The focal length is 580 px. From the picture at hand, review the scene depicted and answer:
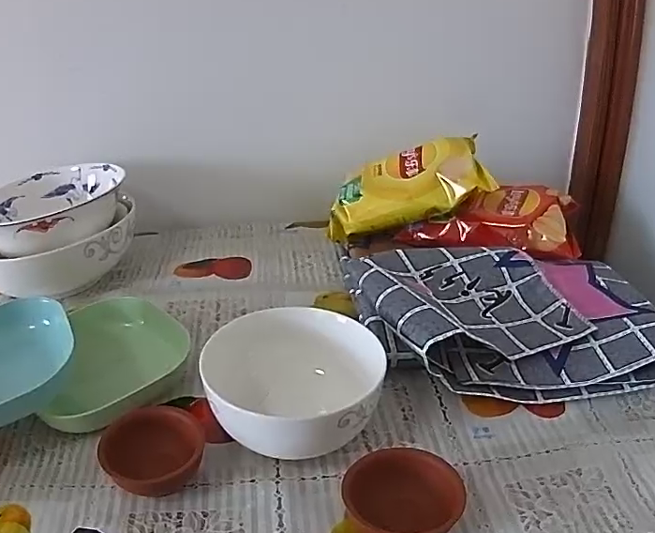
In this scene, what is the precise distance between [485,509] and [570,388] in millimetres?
135

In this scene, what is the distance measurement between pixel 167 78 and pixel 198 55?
45mm

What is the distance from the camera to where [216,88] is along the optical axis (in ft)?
2.203

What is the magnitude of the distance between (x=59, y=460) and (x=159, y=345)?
0.140 m

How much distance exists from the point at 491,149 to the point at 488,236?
0.205 meters

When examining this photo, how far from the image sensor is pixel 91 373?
1.467ft

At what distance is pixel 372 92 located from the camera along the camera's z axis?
2.292ft

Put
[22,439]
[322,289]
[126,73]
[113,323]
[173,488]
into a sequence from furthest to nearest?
1. [126,73]
2. [322,289]
3. [113,323]
4. [22,439]
5. [173,488]

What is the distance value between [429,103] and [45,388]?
0.560m

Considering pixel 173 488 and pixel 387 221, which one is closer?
pixel 173 488

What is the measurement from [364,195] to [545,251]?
0.200 m

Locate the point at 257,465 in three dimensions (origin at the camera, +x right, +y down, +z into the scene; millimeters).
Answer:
(-48, 130, 363)

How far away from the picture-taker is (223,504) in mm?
335

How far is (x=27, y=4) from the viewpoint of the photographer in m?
0.586

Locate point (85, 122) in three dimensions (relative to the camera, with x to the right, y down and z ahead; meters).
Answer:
(-0.298, -0.188, 0.661)

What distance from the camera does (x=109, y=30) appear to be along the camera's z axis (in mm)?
620

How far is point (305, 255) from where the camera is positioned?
0.641 meters

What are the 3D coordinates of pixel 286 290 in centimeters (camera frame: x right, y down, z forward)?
(-4.1, 2.3, 57.2)

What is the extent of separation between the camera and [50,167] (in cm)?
67.4

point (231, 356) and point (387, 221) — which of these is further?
point (387, 221)

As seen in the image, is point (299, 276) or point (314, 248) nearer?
point (299, 276)

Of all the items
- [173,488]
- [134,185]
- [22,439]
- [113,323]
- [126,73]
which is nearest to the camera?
[173,488]

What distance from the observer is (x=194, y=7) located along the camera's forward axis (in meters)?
0.625
